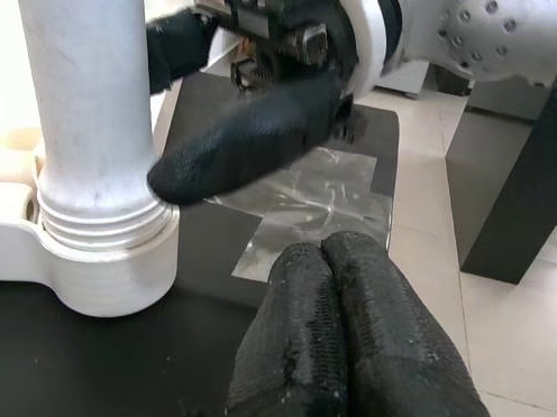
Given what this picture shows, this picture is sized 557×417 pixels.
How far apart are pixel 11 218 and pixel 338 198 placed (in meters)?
0.233

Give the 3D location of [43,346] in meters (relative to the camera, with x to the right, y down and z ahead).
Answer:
(-0.118, 0.070, 0.235)

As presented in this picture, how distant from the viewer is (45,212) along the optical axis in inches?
8.62

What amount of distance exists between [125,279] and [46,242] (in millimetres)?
41

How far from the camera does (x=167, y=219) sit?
23.8cm

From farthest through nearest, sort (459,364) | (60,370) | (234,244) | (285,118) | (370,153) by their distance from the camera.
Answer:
(370,153) > (234,244) > (60,370) > (285,118) > (459,364)

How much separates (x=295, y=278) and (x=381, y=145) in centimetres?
40.8

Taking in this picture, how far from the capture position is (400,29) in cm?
19.8

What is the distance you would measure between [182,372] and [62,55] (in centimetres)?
15.4

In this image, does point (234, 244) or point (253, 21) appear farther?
point (234, 244)

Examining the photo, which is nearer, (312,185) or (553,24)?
(553,24)

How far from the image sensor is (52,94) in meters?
0.188

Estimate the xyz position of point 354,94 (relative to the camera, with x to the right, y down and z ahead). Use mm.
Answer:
(32, -47, 190)

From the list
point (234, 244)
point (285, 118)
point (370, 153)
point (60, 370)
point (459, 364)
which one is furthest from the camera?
point (370, 153)

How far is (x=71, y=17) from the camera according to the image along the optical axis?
17.0cm

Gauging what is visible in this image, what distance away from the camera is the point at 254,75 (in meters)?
0.201

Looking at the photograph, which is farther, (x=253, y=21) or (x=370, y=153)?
(x=370, y=153)

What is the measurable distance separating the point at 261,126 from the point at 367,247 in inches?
3.00

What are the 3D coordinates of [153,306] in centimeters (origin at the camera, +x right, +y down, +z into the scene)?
(-7.1, 5.6, 26.3)

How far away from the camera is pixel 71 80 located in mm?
182

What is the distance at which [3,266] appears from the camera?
0.797 feet

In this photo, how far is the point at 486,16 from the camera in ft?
0.619

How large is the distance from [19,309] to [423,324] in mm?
251
